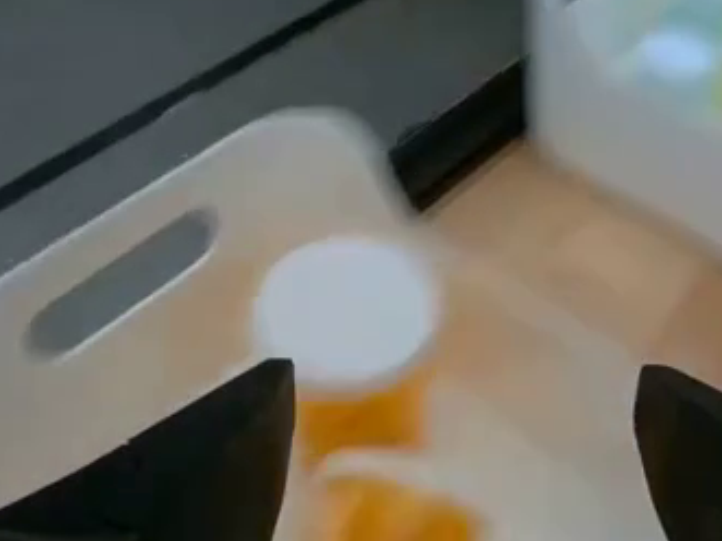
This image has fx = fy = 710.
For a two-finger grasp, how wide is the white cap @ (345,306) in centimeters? 4.7 cm
